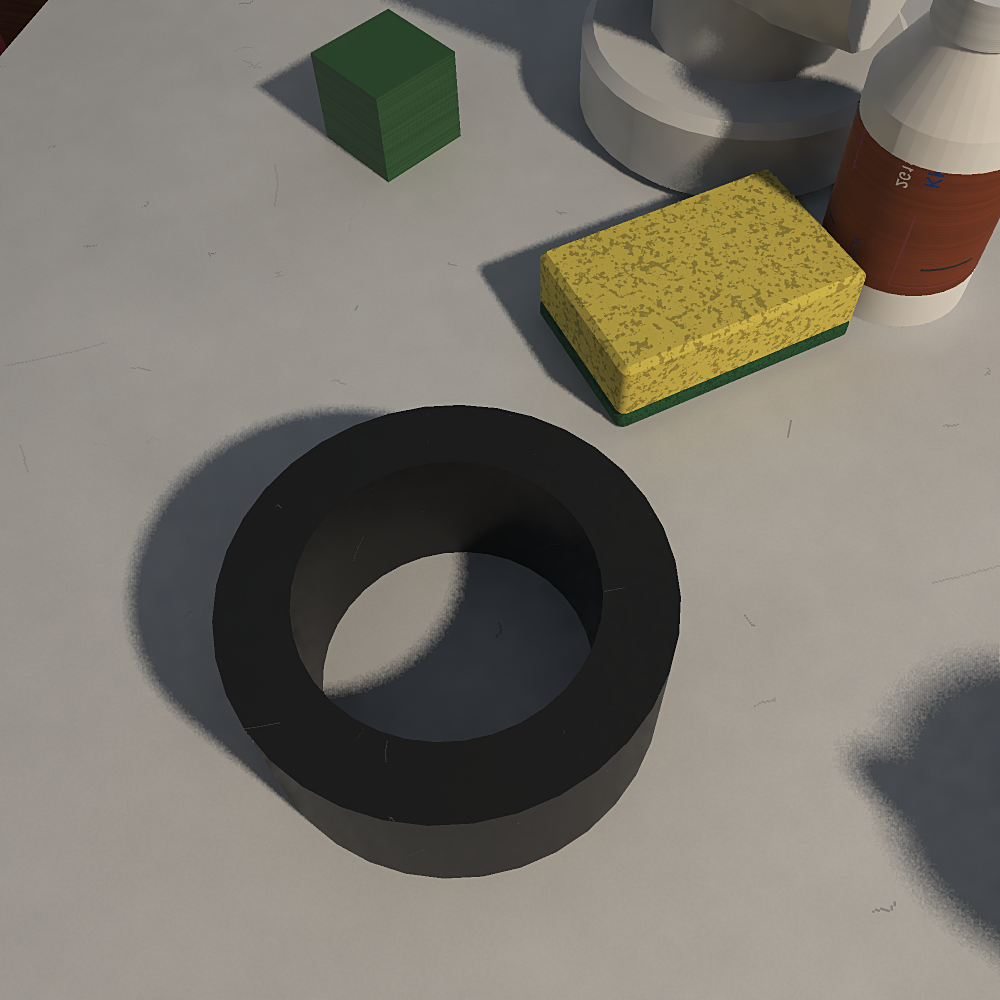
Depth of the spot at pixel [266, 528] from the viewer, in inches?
10.7
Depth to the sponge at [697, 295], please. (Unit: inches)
13.2
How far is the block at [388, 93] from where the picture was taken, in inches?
14.9
